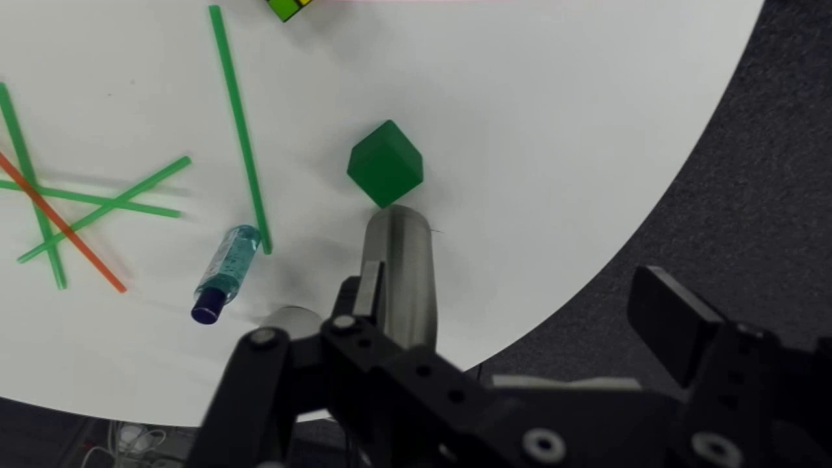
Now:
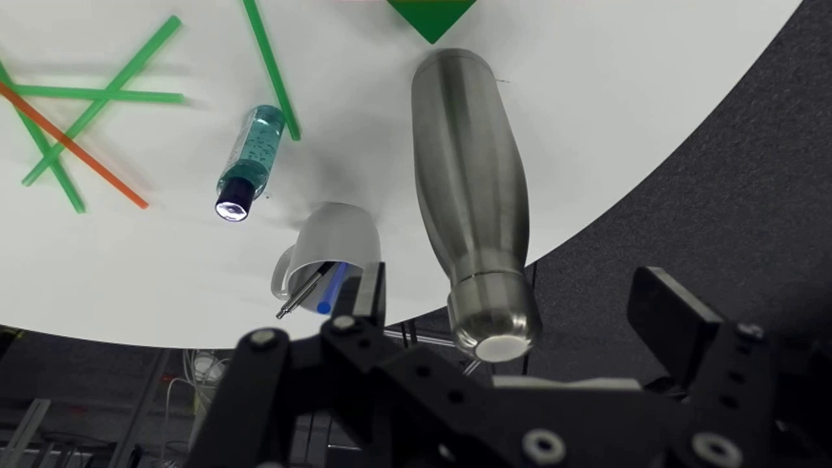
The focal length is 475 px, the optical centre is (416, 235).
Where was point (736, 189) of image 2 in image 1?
hidden
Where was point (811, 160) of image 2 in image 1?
[726, 295]
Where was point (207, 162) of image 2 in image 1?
[188, 262]
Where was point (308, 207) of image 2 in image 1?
[269, 306]
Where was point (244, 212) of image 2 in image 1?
[215, 316]
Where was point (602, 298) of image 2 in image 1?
hidden
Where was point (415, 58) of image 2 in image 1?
[372, 207]
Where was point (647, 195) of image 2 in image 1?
[585, 310]
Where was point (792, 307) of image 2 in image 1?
hidden
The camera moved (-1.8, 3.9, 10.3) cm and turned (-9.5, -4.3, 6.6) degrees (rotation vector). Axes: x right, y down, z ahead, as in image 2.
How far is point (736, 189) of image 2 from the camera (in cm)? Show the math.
Same point in image 1: hidden, so can't triangulate
Depth by eye ≈ 152.6 cm
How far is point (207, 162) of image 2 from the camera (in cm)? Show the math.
Same point in image 1: (188, 262)
Lens distortion: small
Corrected for the turn = (188, 262) rotated by (9.5, 4.3, -6.6) degrees = (230, 207)
Shift in y = 207 - 162 = 45 px
Pixels from centre = 207 - 235 = -28 px
Depth = (focal length * move down - pixels from centre * move ahead) / shift = (475 * 3.9 - (-28) * 10.3) / 45 = (1852.5 - (-288.4)) / 45 = 2140.9 / 45 = 47.6 cm
